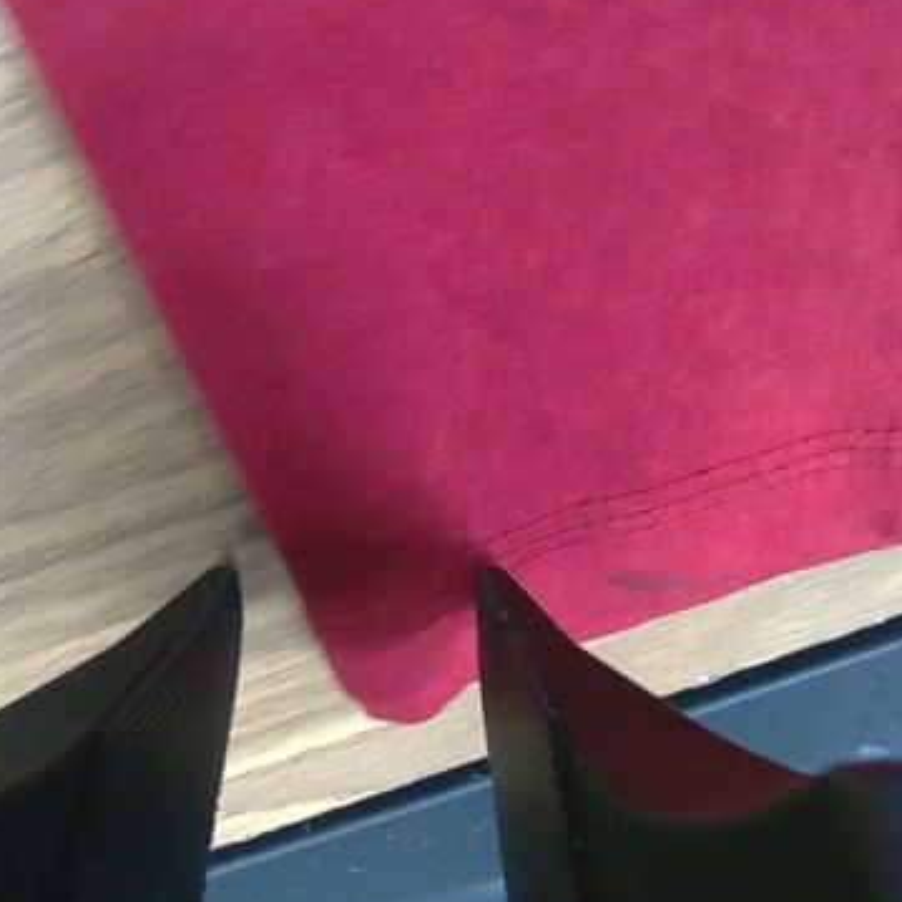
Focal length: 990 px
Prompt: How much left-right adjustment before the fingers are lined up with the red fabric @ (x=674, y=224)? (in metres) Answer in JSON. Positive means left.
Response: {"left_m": -0.041}

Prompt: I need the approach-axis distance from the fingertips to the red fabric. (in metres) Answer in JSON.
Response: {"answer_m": 0.018}

